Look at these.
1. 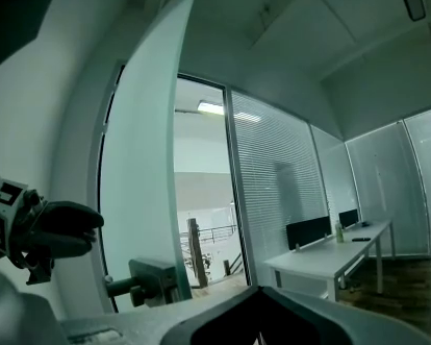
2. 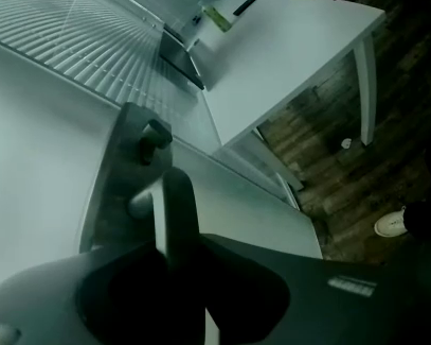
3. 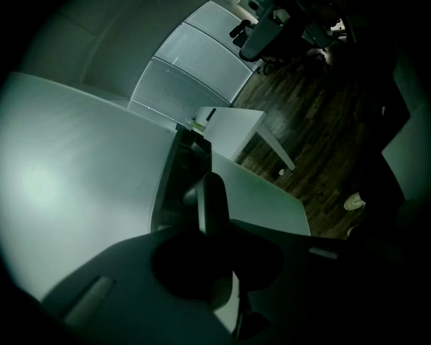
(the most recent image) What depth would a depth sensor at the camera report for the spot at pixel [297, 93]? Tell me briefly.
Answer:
The camera is 0.96 metres from the spot at pixel [297, 93].
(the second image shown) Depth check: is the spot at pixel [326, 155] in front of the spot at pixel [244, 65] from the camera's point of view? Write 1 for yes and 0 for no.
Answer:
0
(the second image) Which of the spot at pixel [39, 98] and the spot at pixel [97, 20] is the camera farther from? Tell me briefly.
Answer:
I'd go with the spot at pixel [97, 20].
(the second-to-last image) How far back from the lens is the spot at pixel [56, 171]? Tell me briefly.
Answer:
It's about 0.12 metres away.
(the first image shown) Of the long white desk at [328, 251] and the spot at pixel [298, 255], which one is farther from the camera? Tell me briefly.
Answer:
The spot at pixel [298, 255] is the farther one.
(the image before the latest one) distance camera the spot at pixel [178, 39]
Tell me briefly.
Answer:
I'd estimate 1.20 metres.
